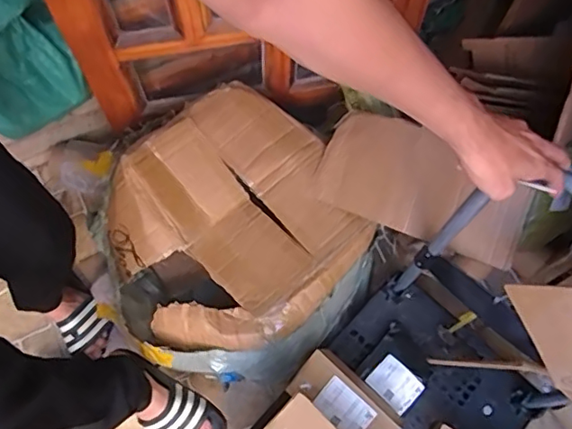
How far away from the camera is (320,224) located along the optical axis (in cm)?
113.0

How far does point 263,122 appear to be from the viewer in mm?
1213

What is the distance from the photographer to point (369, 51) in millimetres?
435

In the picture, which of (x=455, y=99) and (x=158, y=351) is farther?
(x=158, y=351)

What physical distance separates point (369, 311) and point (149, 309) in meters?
0.48

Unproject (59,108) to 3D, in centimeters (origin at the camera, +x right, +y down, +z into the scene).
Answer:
(-46.0, -21.5, 112.8)

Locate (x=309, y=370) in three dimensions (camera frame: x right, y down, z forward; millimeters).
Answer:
(44, 298, 1069)

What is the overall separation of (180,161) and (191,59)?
274 mm

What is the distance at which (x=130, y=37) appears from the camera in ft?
3.58

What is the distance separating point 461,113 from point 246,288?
0.69m

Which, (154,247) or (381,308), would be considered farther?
(381,308)

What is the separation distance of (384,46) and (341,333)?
86.5cm

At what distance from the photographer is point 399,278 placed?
1.19m

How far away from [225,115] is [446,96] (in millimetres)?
774

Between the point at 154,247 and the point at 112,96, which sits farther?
the point at 112,96

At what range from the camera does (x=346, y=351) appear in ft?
3.87

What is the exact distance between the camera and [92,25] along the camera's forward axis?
102.0 cm

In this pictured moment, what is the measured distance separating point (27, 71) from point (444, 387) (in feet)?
3.39

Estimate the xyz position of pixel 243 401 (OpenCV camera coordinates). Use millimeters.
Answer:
(-95, 417, 1248)

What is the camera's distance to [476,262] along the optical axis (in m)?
0.96

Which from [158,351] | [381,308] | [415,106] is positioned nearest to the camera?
[415,106]

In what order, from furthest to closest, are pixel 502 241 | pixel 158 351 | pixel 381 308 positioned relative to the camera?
pixel 381 308, pixel 158 351, pixel 502 241

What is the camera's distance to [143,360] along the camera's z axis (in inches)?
43.78
